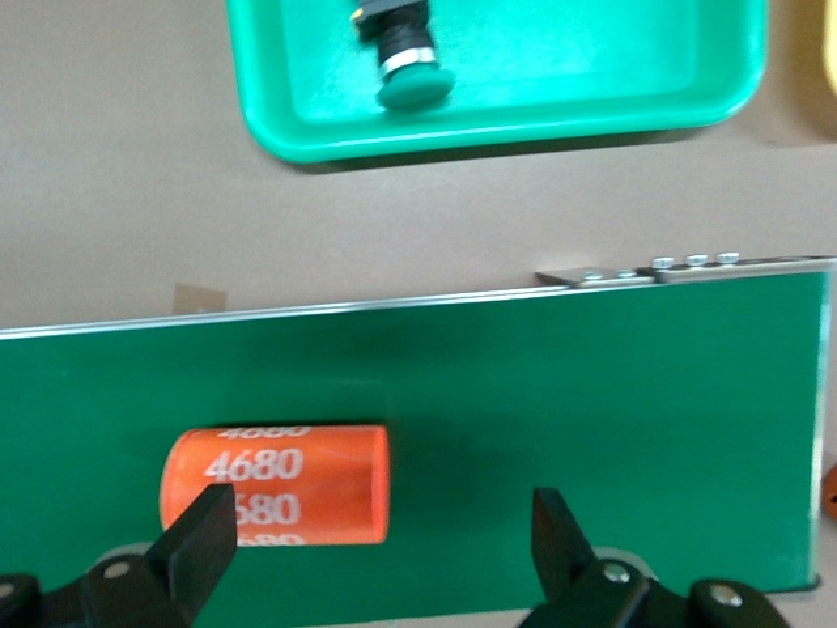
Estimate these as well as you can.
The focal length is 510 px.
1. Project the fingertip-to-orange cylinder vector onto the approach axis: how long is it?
Still 1.0 inches.
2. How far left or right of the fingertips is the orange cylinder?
1.7 inches to the left, roughly.
